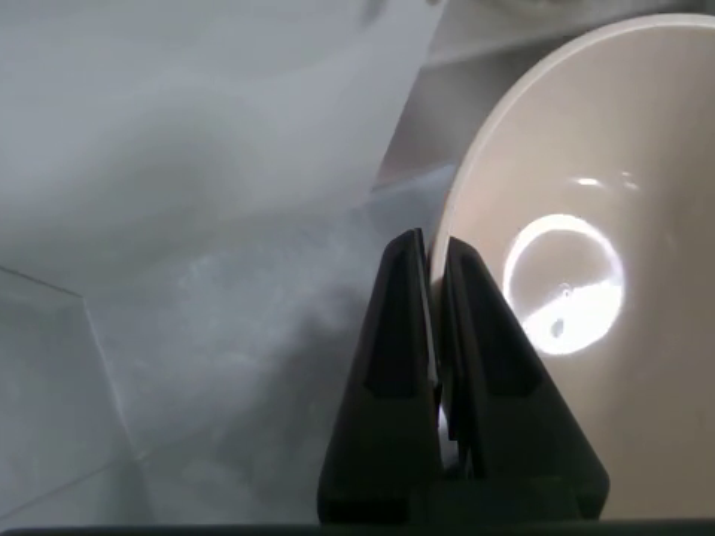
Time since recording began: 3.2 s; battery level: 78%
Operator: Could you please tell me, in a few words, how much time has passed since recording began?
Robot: 3.2 s
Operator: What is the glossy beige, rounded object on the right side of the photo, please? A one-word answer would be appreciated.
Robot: Bowl
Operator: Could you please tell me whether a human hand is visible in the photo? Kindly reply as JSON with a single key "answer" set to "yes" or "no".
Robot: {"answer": "no"}
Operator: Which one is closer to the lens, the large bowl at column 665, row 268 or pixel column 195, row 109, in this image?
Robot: The large bowl at column 665, row 268
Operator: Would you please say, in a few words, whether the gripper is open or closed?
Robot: Closed, or nearly so
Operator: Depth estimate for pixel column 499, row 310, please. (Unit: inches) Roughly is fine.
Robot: 4 inches
